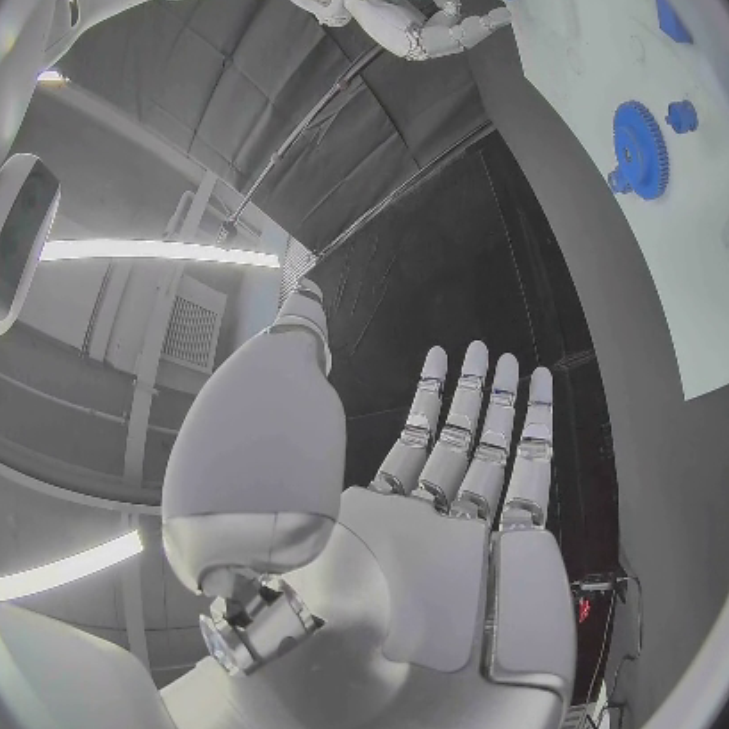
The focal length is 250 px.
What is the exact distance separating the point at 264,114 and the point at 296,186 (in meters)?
0.332

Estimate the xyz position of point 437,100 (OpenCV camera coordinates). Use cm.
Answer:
(38.1, -107.1, 91.4)

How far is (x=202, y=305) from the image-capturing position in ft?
6.887

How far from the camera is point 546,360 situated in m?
0.730

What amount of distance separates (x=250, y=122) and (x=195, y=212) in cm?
168.5

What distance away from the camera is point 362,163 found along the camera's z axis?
106.0cm

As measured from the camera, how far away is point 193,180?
1.916 meters

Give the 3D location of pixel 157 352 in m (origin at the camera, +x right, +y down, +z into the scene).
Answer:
(-1.748, -0.068, 1.600)

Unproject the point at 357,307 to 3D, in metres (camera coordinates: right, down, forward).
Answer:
(-0.036, -0.226, 1.173)

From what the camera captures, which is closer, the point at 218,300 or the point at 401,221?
the point at 401,221

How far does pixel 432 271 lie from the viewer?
97.6 cm

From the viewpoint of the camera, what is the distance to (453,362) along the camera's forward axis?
86.6 centimetres

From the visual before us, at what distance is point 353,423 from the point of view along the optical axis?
1.149 meters

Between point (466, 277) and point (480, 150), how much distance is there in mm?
508

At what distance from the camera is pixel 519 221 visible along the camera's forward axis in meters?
0.778

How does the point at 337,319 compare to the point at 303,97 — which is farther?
the point at 337,319

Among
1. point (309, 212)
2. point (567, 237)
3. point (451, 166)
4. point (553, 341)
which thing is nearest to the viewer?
point (567, 237)

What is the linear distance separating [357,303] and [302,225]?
0.498 m

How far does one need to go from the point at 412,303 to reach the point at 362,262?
13.17 inches

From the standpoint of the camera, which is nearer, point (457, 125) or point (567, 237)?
point (567, 237)

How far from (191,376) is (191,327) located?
1.255 feet

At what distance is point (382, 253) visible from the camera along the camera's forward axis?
111.4 centimetres

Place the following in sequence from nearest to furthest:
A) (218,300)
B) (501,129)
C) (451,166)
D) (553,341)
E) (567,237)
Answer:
(567,237) < (501,129) < (553,341) < (451,166) < (218,300)
